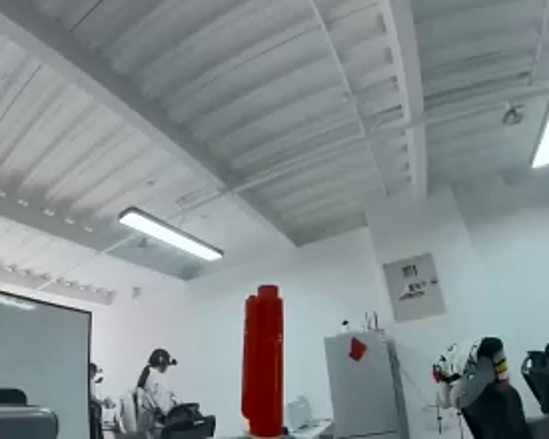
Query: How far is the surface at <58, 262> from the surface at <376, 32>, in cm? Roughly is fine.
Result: Approximately 409 centimetres.
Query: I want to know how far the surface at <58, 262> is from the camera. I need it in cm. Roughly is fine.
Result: 340 centimetres.
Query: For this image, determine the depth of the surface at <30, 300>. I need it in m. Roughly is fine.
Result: 1.24 metres, roughly.
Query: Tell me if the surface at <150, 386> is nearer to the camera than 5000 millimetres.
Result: yes
